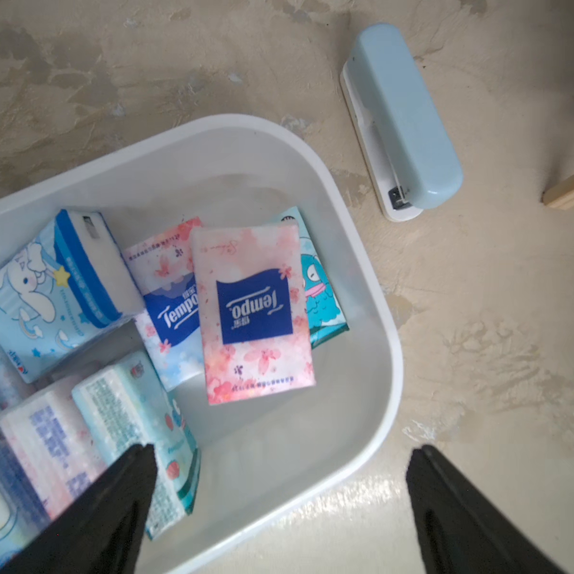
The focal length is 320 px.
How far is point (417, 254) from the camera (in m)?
0.217
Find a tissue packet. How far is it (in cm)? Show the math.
Position in the image: (129, 409)
Endpoints: (105, 369), (187, 514)
Size in pixels = sqrt((187 - 105)**2 + (514 - 369)**2) = 167 px
Actual size ~ 7.2 cm
Depth = focal length * actual size / size in pixels = 320 * 7.2 / 167 = 13.8 cm
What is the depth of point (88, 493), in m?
0.075
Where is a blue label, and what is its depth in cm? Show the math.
Position in the image: (257, 297)
Endpoints: (220, 311), (289, 300)
Size in pixels = sqrt((289 - 220)**2 + (311 - 300)**2) = 70 px
Actual size ~ 3.3 cm
Depth = focal length * actual size / size in pixels = 320 * 3.3 / 70 = 15.1 cm
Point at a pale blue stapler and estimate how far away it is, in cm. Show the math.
Position in the image: (413, 162)
Endpoints: (368, 28), (428, 208)
Size in pixels = sqrt((428 - 368)**2 + (208 - 28)**2) = 190 px
Actual size ~ 10.0 cm
Depth = focal length * actual size / size in pixels = 320 * 10.0 / 190 = 16.8 cm
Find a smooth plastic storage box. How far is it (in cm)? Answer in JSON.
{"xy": [180, 166], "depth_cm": 15.5}
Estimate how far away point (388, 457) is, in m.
0.212
